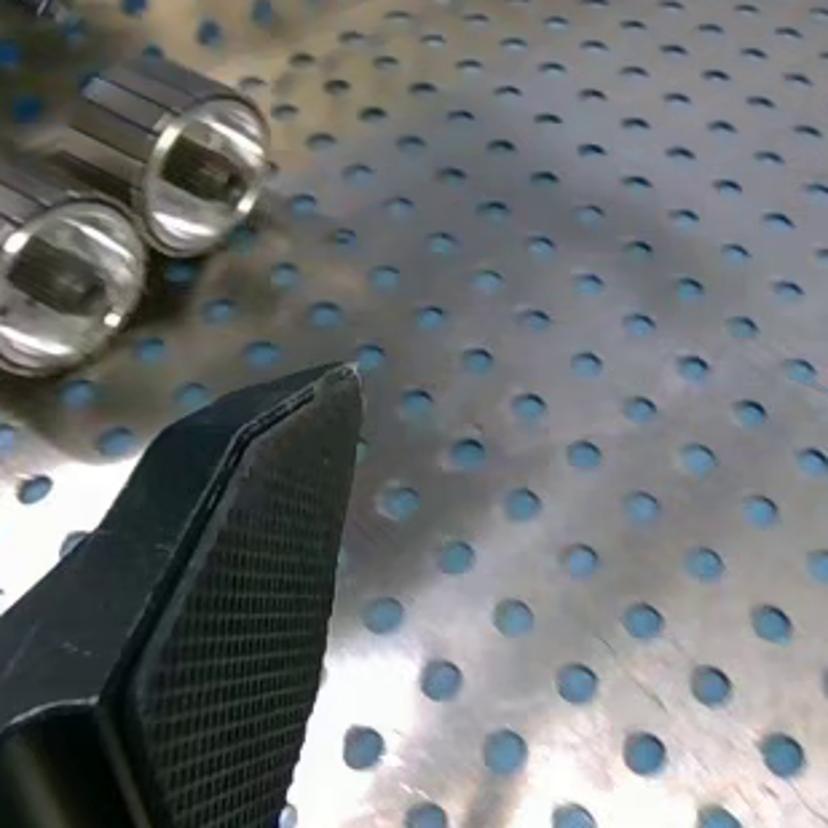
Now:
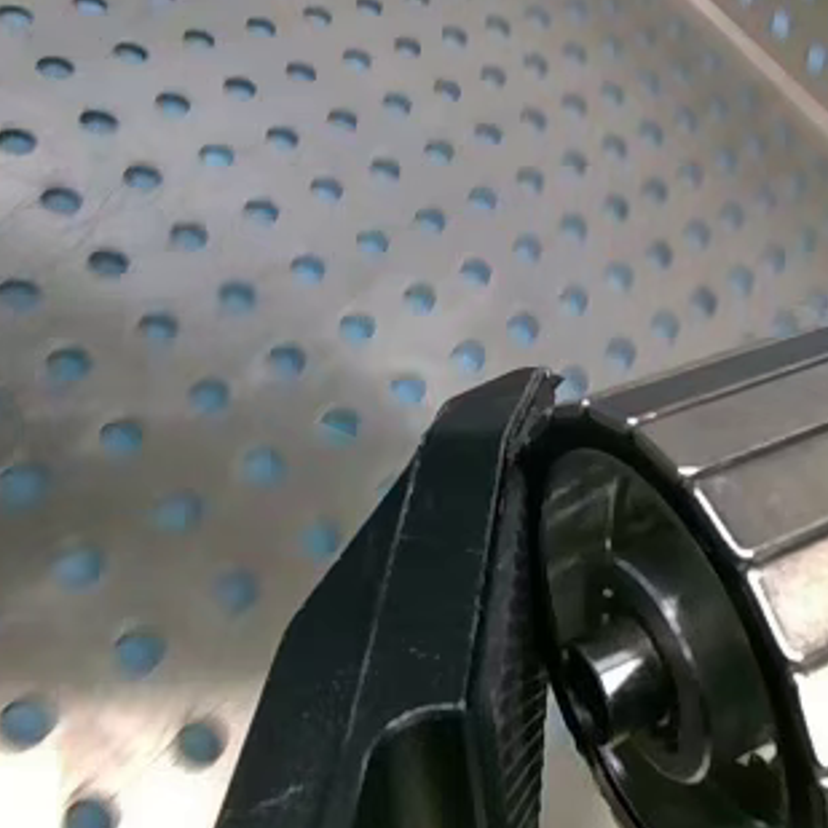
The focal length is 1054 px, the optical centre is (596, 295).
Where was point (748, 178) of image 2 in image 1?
out of view
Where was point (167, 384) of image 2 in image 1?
[606, 407]
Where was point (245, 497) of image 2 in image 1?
[691, 486]
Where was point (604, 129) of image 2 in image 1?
out of view
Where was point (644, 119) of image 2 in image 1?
out of view
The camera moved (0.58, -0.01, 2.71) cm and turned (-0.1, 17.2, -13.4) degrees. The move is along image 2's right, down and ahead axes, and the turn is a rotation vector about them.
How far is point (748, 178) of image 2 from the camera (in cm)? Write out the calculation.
Match in image 1: out of view, so can't triangulate
Depth: about 27.6 cm
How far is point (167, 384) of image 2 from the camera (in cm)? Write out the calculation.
Match in image 1: (606, 407)
Lens distortion: small
Corrected for the turn = (606, 407) rotated by (0.1, -17.2, 13.4) degrees = (256, 371)
Parallax in x = 256 - 167 = 89 px
Pixels from centre = 256 - 596 = -340 px
Depth = (focal length * move right - pixels from centre * move ahead) / parallax = (1054 * 0.58 - (-340) * 2.71) / 89 = (611.32 - (-921.4)) / 89 = 1532.72 / 89 = 17.2 cm
